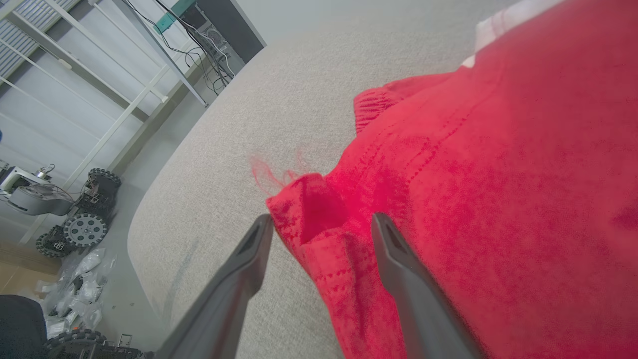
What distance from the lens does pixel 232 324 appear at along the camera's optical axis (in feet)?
0.216

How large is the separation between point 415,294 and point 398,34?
0.792 ft

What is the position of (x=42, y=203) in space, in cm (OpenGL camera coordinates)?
(-142.4, -1.0, -119.9)

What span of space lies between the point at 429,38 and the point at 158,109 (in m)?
2.158

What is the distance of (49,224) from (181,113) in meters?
1.010

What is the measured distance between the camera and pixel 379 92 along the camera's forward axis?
13.2cm

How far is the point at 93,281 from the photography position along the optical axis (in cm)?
103.6

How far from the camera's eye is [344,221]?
4.56 inches

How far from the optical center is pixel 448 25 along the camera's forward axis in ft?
0.619

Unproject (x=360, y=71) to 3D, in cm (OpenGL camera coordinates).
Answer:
(3.7, 11.8, -22.1)

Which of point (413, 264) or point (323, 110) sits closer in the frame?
point (413, 264)

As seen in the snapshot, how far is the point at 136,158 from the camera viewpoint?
1.767m

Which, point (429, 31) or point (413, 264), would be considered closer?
point (413, 264)

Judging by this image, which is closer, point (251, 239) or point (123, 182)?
point (251, 239)

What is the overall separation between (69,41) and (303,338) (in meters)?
2.287

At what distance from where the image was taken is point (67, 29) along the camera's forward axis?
4.626 ft

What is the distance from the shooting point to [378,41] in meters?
0.235
